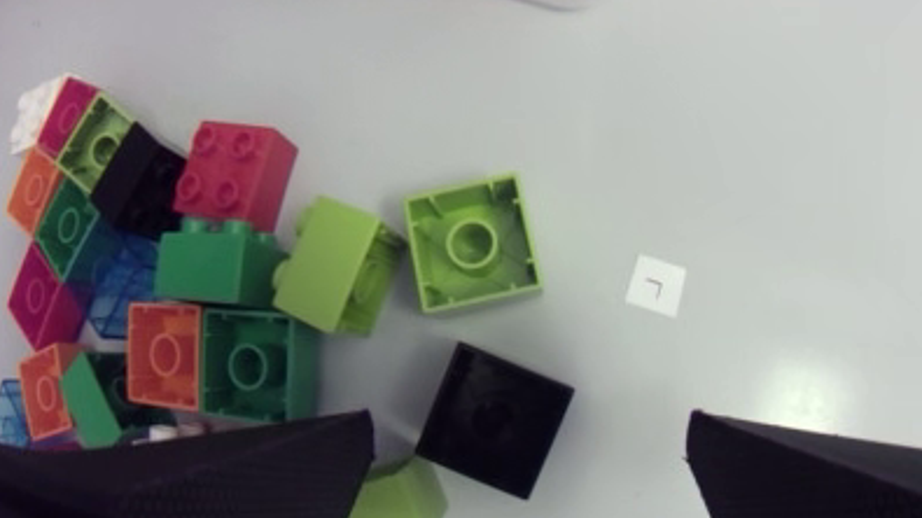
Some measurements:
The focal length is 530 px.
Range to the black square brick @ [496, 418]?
approx. 0.132 meters
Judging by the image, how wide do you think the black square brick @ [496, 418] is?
approx. 0.031 meters
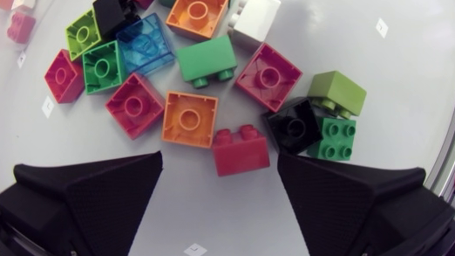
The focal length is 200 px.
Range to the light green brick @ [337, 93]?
approx. 0.109 meters
